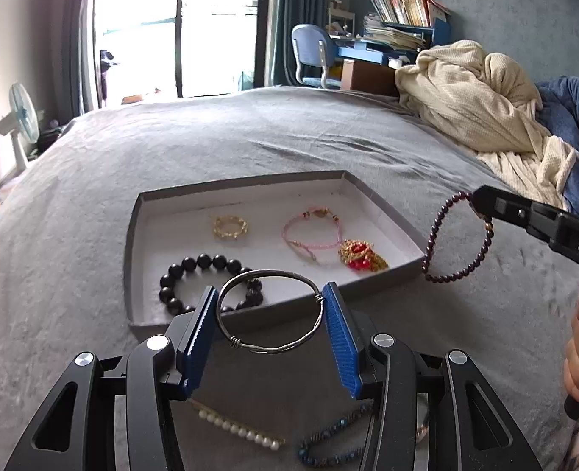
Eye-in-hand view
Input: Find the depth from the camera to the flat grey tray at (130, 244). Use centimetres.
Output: I'd estimate 21.4cm.
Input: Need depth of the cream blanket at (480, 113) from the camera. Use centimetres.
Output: Depth: 69.5cm.
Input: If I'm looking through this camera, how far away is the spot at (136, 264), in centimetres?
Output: I'd estimate 21.3cm.
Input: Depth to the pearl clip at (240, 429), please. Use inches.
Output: Approximately 5.1in.
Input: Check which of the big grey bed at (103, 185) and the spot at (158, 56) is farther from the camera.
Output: The spot at (158, 56), it's more distant.
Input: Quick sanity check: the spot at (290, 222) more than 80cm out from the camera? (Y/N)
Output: N
